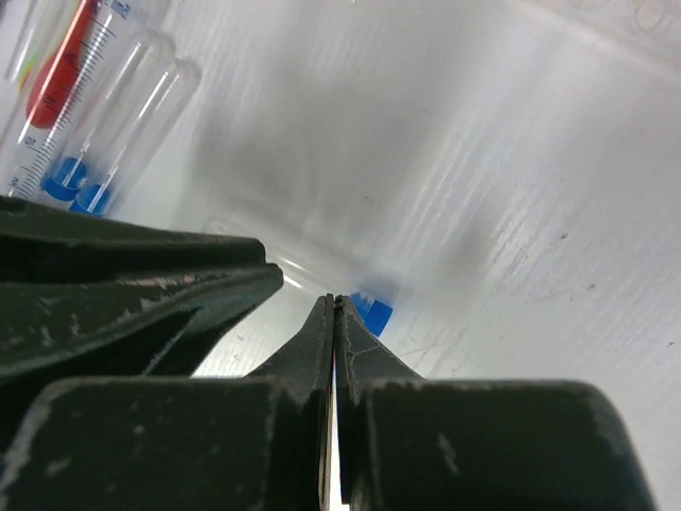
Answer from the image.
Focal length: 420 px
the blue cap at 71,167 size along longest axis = 1.9 centimeters
